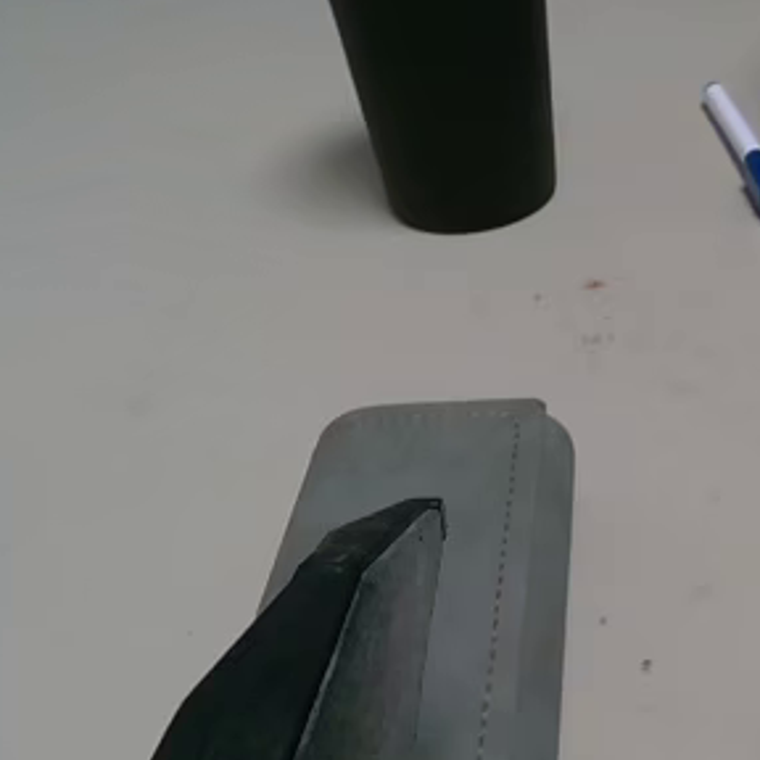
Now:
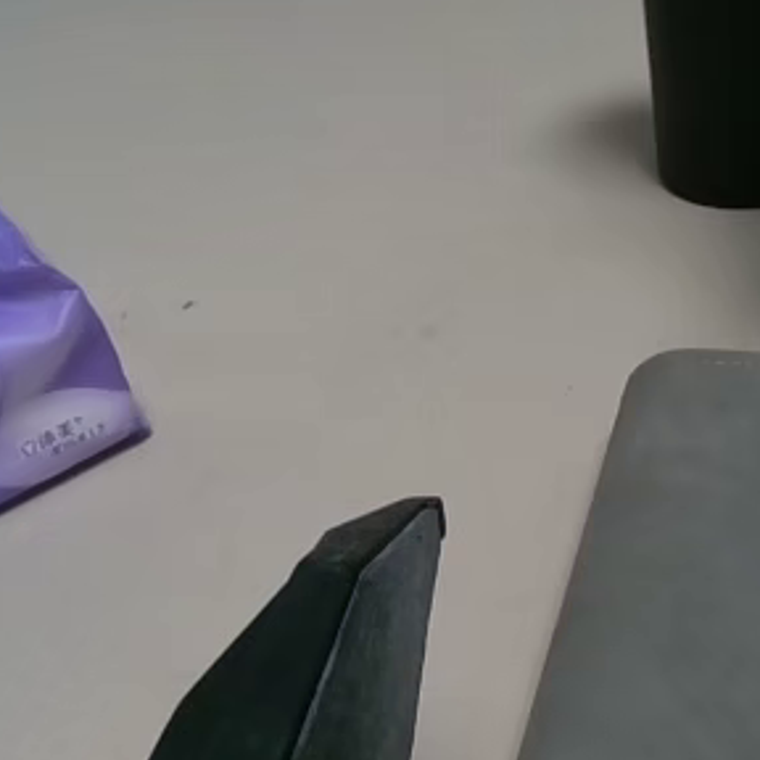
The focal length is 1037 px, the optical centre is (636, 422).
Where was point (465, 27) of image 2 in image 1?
[201, 60]
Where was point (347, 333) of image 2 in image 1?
[43, 420]
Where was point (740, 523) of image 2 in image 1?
hidden
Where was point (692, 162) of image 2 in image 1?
[416, 191]
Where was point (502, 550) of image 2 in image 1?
[191, 645]
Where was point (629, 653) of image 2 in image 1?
hidden
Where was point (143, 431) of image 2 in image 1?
out of view
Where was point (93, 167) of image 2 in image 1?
out of view
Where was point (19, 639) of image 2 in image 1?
out of view
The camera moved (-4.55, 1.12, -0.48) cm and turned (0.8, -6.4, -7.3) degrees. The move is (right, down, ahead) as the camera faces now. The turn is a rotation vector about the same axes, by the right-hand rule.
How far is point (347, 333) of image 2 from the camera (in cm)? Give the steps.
Match in image 1: (43, 420)
Lens distortion: small
With the camera's turn undone = (43, 420) rotated by (-0.8, 6.4, 7.3) degrees = (192, 370)
Disparity in x = 192 - 347 = -155 px
Pixels from centre = 192 - 636 = -444 px
Depth = (focal length * move right - pixels from centre * move ahead) / disparity = (1037 * (-4.55) - (-444) * (-0.48)) / (-155) = (-4718.35 - 213.12) / (-155) = -4931.47 / (-155) = 31.8 cm
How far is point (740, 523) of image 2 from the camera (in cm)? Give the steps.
Match in image 1: hidden, so can't triangulate
Depth by eye ~ 20.3 cm
